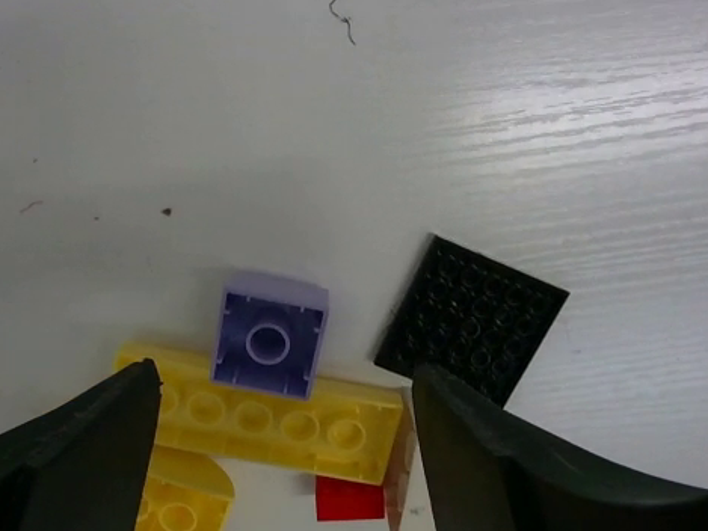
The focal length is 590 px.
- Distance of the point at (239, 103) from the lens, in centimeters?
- 17.9 centimeters.
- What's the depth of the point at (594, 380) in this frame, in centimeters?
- 20.7 centimeters.
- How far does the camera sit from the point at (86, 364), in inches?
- 7.8 inches.
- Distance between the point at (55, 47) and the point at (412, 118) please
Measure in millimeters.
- 108 millimeters.
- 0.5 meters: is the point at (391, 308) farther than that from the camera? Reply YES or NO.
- NO.
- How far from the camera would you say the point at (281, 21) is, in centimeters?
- 17.4 centimeters.
